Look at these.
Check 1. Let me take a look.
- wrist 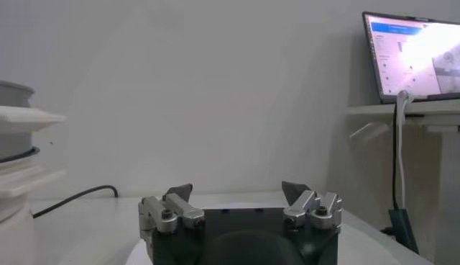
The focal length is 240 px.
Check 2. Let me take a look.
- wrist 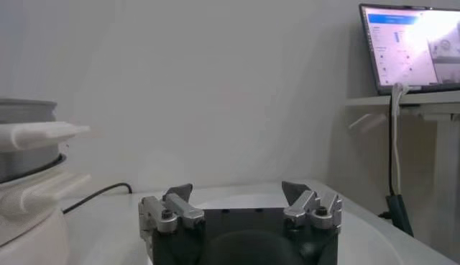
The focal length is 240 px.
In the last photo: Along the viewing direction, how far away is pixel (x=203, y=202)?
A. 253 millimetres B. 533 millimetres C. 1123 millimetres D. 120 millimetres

B

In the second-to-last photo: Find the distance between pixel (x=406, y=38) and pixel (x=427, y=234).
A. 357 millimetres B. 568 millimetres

B

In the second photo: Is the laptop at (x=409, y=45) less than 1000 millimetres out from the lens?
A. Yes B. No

A

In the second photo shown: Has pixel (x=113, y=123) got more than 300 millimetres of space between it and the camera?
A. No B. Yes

B

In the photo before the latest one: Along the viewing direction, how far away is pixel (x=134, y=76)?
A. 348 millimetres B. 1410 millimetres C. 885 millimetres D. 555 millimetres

D

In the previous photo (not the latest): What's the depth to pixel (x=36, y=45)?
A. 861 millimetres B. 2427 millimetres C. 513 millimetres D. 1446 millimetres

C

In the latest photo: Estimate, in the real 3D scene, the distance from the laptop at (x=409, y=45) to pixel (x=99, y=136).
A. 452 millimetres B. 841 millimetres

B

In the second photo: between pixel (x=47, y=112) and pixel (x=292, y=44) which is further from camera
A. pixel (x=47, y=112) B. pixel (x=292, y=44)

B

